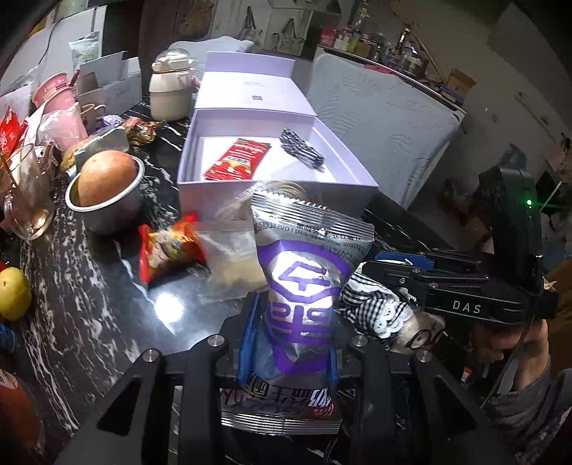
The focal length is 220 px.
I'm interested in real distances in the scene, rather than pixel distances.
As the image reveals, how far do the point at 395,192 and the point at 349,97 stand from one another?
0.987 feet

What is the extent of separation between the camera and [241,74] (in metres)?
0.411

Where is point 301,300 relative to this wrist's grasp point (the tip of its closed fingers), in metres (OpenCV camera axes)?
(0.007, -0.011, -0.046)

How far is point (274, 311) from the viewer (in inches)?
3.44

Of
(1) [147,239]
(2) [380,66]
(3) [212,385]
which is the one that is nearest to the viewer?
(3) [212,385]

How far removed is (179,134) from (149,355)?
40.4 cm

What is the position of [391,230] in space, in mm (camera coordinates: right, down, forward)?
(153, -17, 289)

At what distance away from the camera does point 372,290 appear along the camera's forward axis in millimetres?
152

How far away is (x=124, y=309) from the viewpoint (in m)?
0.148

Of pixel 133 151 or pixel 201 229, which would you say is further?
pixel 133 151

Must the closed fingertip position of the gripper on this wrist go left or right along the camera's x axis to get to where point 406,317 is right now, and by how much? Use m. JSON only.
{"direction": "right", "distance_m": 0.088}

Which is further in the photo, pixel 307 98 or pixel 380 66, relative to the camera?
pixel 380 66

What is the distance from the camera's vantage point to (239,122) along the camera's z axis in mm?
339

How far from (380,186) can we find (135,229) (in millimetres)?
564

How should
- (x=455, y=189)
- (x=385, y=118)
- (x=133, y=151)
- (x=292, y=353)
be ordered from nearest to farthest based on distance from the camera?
(x=292, y=353)
(x=133, y=151)
(x=385, y=118)
(x=455, y=189)

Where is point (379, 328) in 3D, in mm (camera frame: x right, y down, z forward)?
(68, 62, 140)

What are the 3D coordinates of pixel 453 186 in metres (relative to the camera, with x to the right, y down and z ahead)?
(1.867, -0.614, 1.846)

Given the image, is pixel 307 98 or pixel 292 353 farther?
pixel 307 98

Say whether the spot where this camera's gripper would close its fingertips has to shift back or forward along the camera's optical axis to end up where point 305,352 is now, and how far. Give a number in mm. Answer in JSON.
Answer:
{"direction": "back", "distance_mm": 49}

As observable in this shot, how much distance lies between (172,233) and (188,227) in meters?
0.016

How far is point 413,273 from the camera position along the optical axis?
139 millimetres

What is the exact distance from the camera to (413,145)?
1.542 feet

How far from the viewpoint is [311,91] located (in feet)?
1.753

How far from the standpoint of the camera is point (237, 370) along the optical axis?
66 mm

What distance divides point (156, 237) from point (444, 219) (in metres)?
2.397

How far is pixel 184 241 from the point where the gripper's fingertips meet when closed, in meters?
0.101

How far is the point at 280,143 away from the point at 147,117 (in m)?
0.341
